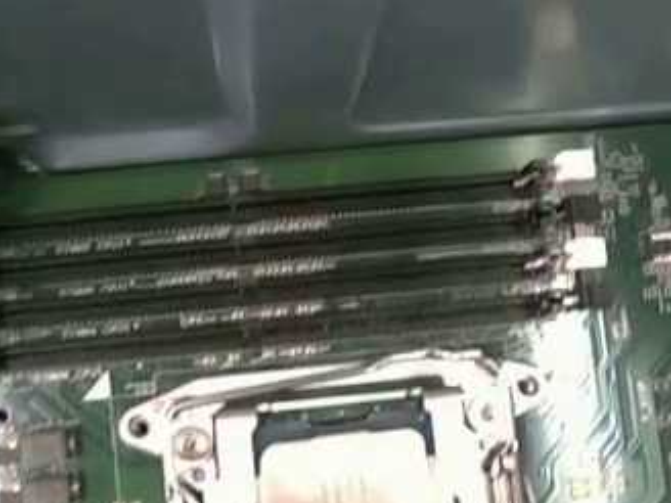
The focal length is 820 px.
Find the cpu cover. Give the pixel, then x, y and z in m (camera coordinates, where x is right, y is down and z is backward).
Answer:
(485, 414), at (0.035, 0.038, -0.190)

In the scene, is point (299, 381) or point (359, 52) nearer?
point (359, 52)

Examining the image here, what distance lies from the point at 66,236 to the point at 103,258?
0.034ft

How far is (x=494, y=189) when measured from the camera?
202mm

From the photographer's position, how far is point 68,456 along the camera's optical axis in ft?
0.60

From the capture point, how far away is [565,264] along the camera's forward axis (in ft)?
0.62

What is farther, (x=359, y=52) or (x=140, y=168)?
(x=140, y=168)

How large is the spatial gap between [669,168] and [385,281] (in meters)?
0.08

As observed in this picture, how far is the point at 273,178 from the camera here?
0.20 metres

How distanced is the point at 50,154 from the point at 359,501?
0.360 feet

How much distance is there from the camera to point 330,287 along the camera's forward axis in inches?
7.74

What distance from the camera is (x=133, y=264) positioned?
0.19 m

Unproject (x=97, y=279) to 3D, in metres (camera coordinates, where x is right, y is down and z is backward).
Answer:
(-0.057, 0.007, -0.192)

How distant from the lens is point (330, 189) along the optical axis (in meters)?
0.20

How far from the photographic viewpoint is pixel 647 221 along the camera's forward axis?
208mm

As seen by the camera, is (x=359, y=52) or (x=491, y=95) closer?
(x=359, y=52)

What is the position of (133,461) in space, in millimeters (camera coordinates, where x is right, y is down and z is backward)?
(-48, 50, -187)

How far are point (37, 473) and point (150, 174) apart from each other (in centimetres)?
7.5
